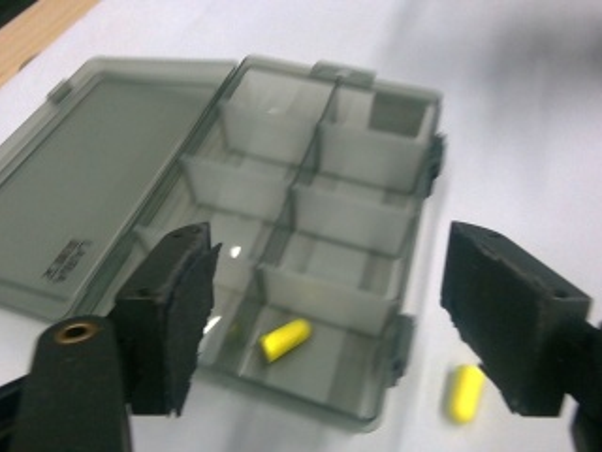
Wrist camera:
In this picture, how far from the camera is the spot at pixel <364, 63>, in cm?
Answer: Roughly 33.8 cm
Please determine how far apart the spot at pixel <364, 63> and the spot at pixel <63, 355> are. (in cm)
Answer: Roughly 32.9 cm
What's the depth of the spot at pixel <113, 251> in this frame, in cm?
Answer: Roughly 18.9 cm
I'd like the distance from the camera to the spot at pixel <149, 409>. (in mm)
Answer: Roughly 72 mm
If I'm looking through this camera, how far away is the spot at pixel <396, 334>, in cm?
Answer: Roughly 17.1 cm
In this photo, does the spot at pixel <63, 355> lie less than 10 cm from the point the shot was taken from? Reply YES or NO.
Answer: YES
